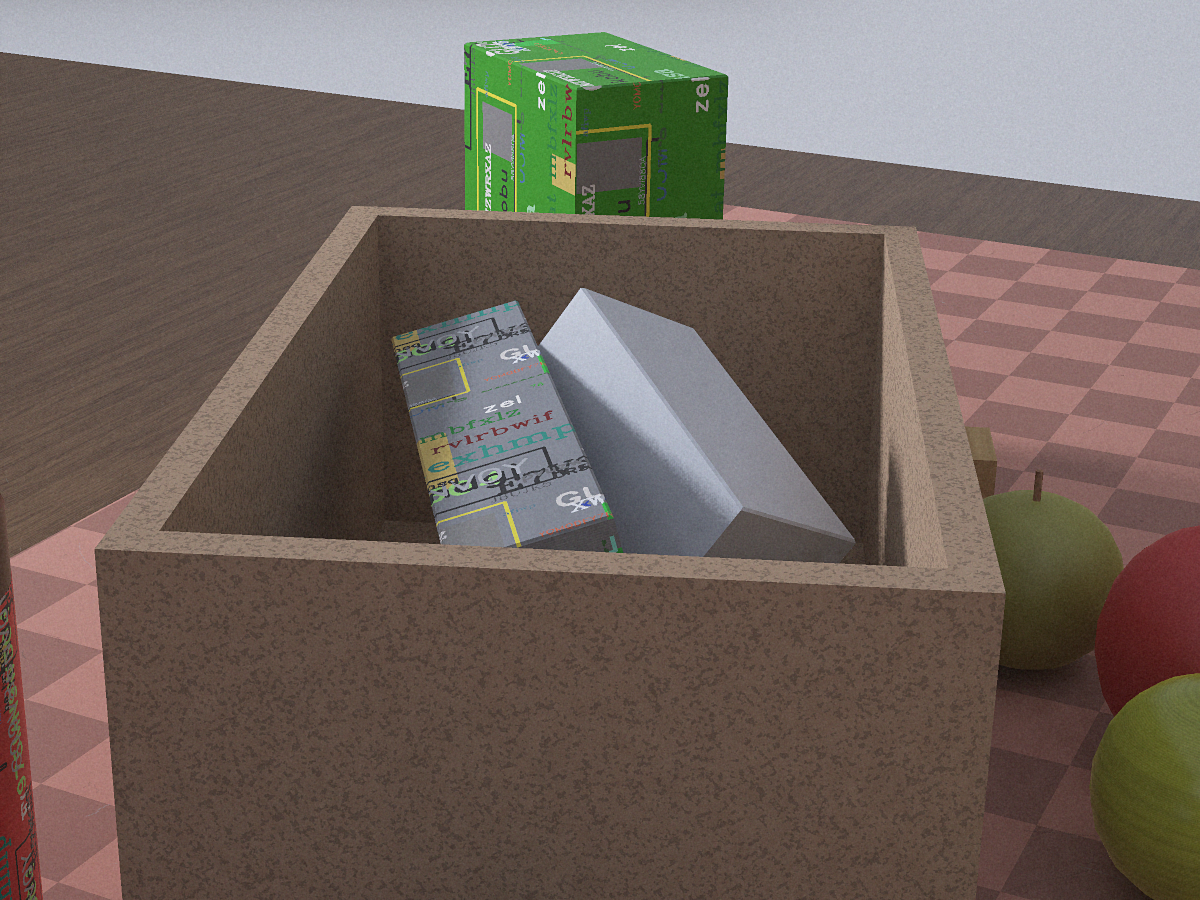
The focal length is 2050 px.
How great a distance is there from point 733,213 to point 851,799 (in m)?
0.766

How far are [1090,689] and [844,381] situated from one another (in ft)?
0.471

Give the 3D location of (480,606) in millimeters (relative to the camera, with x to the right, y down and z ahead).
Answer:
(-26, 35, 453)

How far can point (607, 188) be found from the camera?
30.16 inches

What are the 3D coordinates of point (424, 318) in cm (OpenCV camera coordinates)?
(-6.3, -4.7, 73.5)

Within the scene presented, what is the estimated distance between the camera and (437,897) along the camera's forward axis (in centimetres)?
48.1

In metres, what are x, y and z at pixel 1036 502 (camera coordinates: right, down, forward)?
(0.139, 0.017, 0.655)

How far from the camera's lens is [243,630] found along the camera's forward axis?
1.508 feet

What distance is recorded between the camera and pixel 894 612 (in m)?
0.445

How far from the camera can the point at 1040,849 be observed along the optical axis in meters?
0.569

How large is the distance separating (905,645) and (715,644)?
0.041m

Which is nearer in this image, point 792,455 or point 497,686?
point 497,686

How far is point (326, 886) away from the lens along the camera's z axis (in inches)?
19.00

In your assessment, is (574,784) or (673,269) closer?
(574,784)

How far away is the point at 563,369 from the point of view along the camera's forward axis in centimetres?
62.7

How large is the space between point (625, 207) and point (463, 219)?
0.078m

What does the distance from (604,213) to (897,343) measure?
6.89 inches

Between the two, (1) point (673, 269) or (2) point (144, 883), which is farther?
(1) point (673, 269)

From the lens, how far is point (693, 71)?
2.555 feet

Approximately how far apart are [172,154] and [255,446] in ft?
15.591

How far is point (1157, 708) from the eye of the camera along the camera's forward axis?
20.81 inches
